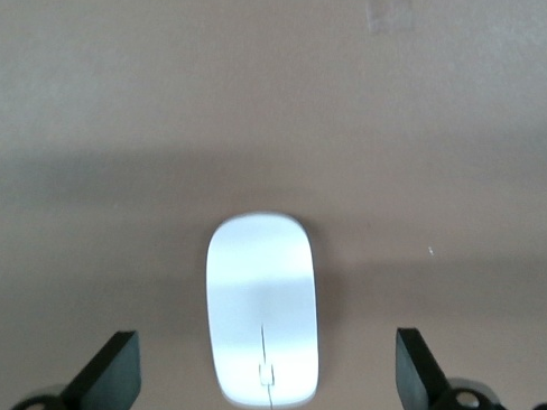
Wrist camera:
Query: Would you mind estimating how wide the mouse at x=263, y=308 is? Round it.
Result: To grasp the mouse at x=263, y=308, the gripper must open about 6 cm.
